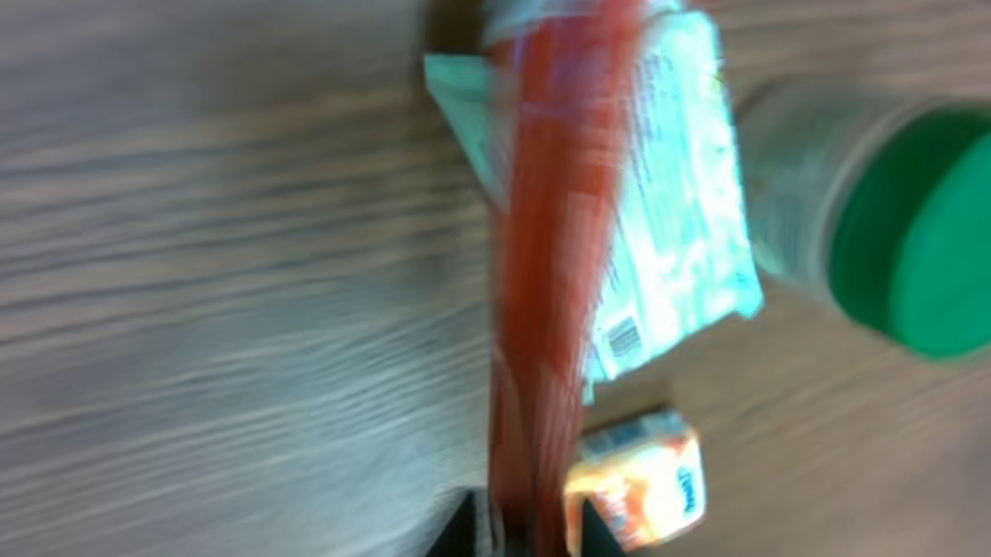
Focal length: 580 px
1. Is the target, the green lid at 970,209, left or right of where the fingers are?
right
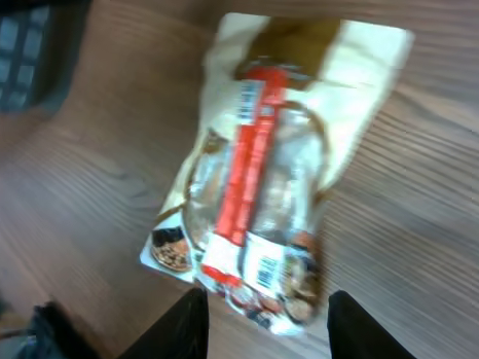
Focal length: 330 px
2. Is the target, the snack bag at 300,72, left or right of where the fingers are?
right
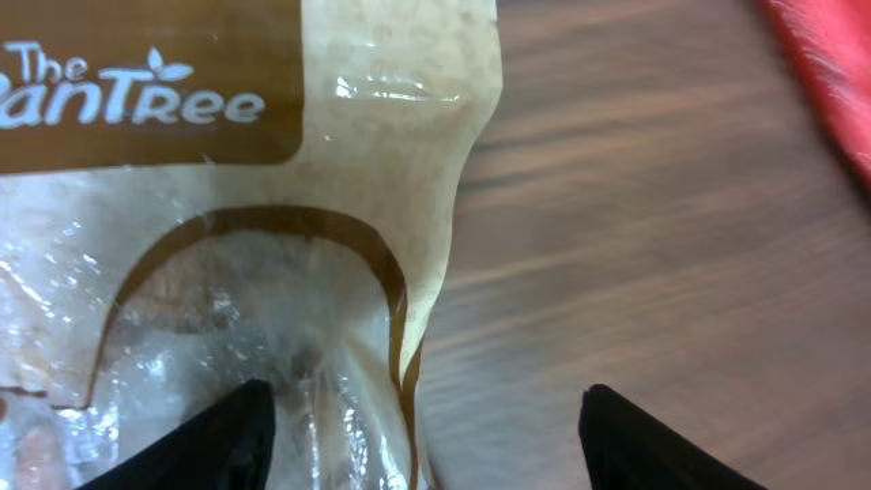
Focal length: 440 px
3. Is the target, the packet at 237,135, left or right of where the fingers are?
left
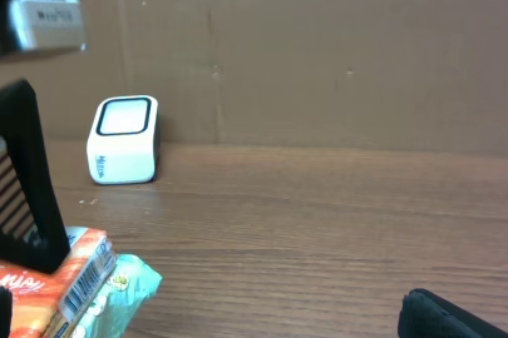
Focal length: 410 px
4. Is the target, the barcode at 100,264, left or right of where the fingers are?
left
